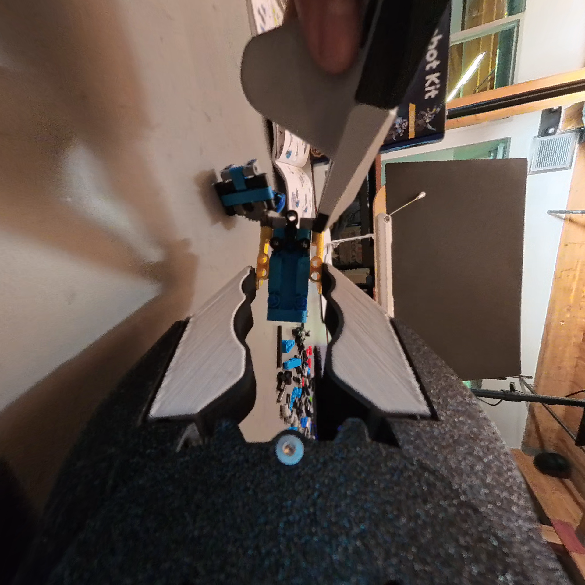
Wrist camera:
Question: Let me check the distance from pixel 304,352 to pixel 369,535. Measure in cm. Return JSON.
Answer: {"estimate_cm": 33.4}

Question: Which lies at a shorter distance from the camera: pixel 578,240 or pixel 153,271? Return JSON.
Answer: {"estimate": "pixel 153,271"}

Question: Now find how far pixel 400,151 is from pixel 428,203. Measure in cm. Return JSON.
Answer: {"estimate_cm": 349.5}

